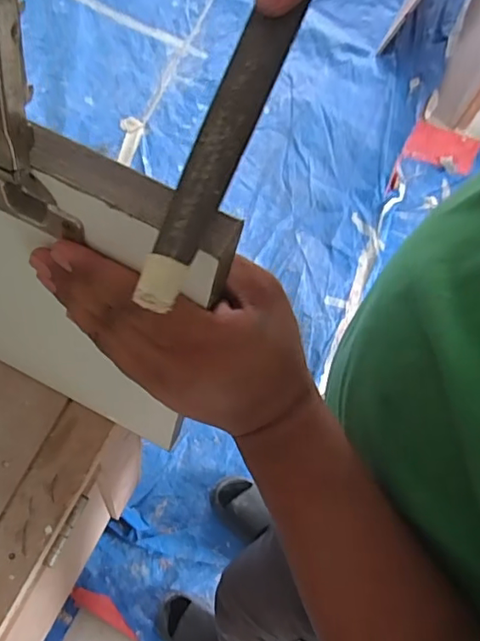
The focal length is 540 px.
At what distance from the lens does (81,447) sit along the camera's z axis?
1.624 feet

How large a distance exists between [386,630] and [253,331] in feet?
0.558

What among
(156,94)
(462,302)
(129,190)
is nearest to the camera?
(129,190)

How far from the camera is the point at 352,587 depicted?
0.282 meters

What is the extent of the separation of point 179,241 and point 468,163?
1.671 m

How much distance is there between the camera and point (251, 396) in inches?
11.43

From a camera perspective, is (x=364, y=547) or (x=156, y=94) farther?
(x=156, y=94)

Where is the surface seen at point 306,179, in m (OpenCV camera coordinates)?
(0.156, -0.347, 1.689)

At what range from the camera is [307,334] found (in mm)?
1388

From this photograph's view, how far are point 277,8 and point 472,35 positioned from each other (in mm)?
1786

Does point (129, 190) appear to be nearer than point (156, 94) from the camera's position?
Yes

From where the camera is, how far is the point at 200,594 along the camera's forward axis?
1.100m

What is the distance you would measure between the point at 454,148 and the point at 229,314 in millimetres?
1619

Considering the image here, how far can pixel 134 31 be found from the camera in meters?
1.764

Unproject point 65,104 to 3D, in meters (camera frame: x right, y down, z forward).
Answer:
(-0.499, -0.567, 1.618)

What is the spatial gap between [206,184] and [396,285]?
0.154 m

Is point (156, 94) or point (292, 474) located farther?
point (156, 94)

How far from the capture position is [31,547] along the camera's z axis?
1.452ft

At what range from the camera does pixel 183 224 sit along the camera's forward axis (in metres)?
0.222

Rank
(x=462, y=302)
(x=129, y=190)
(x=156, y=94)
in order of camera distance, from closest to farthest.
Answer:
(x=129, y=190), (x=462, y=302), (x=156, y=94)

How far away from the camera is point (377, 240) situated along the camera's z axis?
5.148 ft

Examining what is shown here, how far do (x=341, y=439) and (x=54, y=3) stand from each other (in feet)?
5.858

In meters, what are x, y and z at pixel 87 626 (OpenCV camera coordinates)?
(-0.326, 0.664, 1.017)
